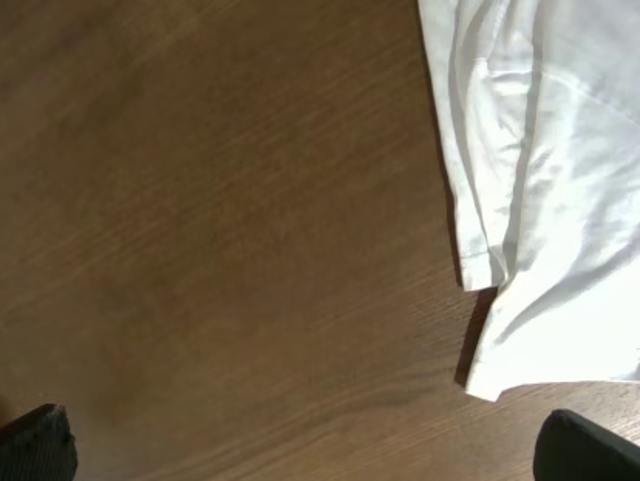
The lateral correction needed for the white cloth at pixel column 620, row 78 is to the right.
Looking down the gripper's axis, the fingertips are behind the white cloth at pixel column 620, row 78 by 23 cm.
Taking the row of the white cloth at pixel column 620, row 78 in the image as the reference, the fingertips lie below it.
